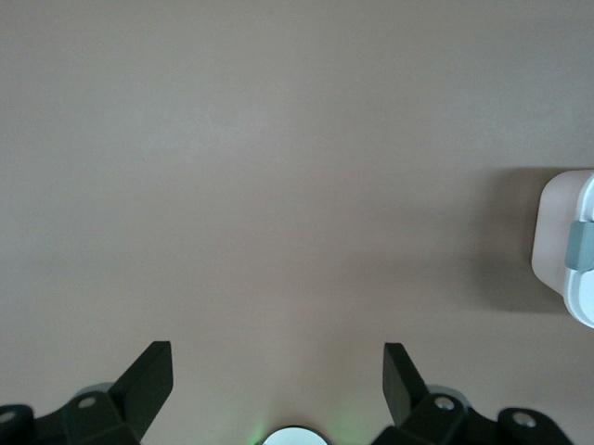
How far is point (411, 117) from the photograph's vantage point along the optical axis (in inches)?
23.47

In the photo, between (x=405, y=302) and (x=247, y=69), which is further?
(x=405, y=302)

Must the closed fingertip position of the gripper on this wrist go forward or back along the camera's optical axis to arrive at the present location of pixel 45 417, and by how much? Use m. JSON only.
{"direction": "back", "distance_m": 0.057}

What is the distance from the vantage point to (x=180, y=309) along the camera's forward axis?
678 millimetres

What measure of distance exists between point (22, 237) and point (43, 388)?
0.314m

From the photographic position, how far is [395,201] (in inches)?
24.45

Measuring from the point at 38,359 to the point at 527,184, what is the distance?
97.6 cm

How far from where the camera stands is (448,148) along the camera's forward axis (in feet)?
1.972

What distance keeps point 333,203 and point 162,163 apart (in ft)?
1.014

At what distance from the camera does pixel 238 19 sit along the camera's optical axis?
58.5 centimetres

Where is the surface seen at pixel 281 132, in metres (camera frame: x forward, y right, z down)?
(0.612, -0.031, -0.161)

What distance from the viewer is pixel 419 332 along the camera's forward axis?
0.659 meters

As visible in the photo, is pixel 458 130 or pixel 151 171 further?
pixel 151 171

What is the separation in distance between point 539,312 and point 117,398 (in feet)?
2.375

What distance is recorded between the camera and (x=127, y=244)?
663mm

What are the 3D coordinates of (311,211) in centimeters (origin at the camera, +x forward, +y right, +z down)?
(63.3, 2.0, -2.6)

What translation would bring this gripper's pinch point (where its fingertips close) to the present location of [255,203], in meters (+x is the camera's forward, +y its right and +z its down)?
(0.471, -0.068, -0.103)

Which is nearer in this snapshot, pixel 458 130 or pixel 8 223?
pixel 458 130

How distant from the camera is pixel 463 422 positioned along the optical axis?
0.098m

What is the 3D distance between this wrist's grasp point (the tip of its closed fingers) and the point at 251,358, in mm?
562

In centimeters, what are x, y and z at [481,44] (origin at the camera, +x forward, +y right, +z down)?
(57.1, 29.0, -29.3)

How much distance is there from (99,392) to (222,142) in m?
0.553

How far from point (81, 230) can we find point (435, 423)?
72.1cm

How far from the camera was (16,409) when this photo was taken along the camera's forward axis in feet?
0.331

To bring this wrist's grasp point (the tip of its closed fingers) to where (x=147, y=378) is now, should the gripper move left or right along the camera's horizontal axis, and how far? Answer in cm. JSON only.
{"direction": "left", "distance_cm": 4.4}
